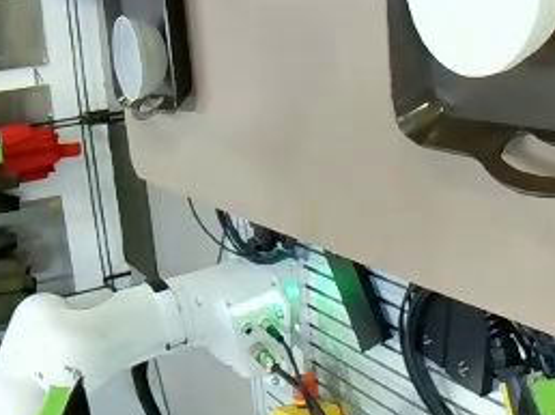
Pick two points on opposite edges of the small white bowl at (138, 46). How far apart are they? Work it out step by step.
Real span: about 10.7 cm
Edge pixels: (139, 20), (139, 99)
Apparent span = 99 - 20 = 79 px
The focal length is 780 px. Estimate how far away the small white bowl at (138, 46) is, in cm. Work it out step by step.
Depth = focal length * real span / apparent span = 780 * 10.7 / 79 = 105.6 cm
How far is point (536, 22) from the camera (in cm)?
38.1
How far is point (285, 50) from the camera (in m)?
0.738
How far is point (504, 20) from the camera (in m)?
0.396
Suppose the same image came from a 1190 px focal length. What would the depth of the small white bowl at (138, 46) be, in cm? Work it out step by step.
Depth = focal length * real span / apparent span = 1190 * 10.7 / 79 = 161.2 cm
